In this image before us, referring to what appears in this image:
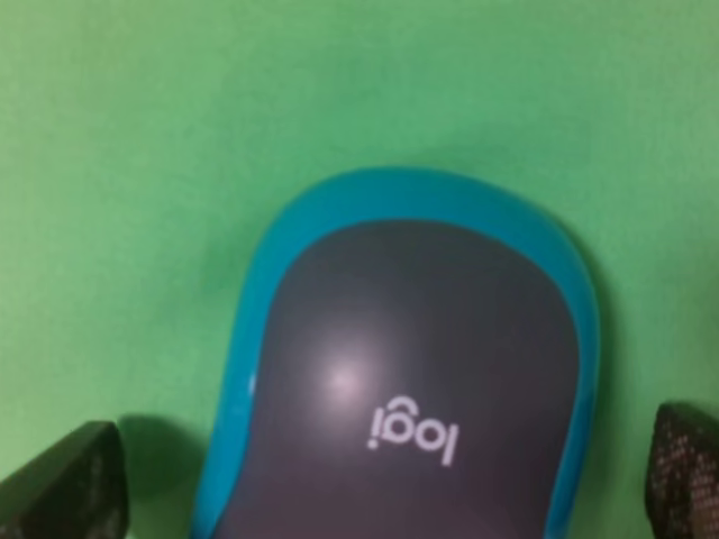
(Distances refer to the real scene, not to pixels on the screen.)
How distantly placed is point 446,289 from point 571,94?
0.05 meters

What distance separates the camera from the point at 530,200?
0.12 m

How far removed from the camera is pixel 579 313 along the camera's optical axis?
0.326ft

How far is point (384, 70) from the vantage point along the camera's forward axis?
11.8 centimetres

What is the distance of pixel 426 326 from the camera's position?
0.296 feet

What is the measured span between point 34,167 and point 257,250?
4.6 cm

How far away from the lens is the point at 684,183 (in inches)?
4.71

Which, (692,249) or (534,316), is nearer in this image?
(534,316)

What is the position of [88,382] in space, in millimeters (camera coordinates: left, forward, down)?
(50, 126, 20)

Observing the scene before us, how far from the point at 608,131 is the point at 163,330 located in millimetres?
86

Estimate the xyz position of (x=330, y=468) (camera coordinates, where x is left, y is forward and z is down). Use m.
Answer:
(0.004, 0.090, 0.026)

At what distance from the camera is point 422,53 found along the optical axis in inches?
4.63

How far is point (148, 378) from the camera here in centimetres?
12.5

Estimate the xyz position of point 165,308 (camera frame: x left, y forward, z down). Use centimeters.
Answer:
(3.5, 12.4, 0.7)

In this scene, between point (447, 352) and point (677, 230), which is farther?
point (677, 230)

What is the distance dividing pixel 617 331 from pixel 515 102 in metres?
0.04

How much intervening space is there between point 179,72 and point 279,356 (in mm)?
56

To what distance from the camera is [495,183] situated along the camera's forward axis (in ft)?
0.39

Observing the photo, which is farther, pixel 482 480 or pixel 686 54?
pixel 686 54

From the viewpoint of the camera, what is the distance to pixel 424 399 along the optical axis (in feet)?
0.29
